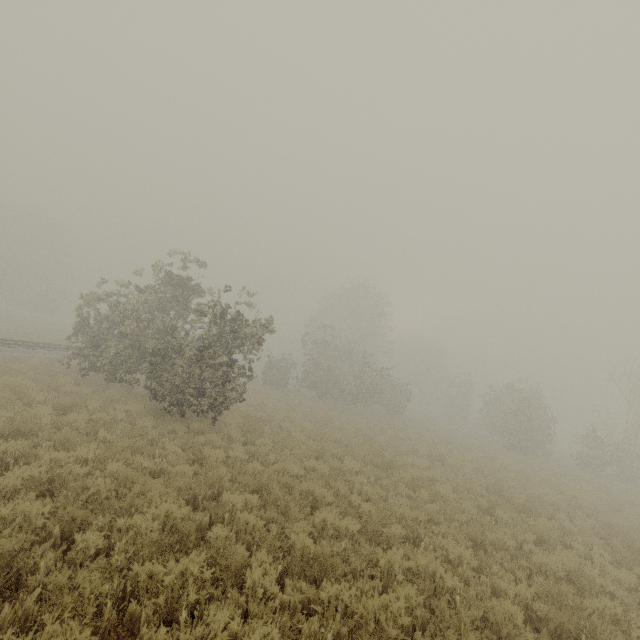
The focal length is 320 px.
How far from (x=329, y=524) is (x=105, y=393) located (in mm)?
12406

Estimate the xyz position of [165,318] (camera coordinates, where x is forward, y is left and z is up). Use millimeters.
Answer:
(14945, 7216, 70)

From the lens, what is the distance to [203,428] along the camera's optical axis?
11406 mm

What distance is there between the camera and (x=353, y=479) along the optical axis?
34.2ft

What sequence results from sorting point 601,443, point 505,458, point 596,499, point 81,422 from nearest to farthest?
point 81,422
point 596,499
point 505,458
point 601,443

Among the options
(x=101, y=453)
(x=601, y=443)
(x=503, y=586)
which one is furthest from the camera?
(x=601, y=443)

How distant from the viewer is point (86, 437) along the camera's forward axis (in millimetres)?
8594

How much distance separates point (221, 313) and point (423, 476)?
9.98 m

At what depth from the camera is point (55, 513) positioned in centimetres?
531

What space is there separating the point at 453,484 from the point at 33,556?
1267cm

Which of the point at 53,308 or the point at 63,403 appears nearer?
the point at 63,403

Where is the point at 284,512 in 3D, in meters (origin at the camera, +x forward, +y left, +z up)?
(6.69, 0.74, -4.02)

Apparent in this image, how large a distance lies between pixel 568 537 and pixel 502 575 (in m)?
5.47

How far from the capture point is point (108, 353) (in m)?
14.3

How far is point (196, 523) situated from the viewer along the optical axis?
5.91 metres

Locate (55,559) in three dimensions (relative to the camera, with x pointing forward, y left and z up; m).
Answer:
(4.36, 3.60, -3.26)

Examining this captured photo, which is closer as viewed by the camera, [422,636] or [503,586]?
[422,636]

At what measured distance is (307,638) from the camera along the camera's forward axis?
13.6 ft

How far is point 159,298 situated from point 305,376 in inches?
708

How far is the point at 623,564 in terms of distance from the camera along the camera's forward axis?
8.50 meters

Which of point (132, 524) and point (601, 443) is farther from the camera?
point (601, 443)

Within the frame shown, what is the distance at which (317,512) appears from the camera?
6.85m
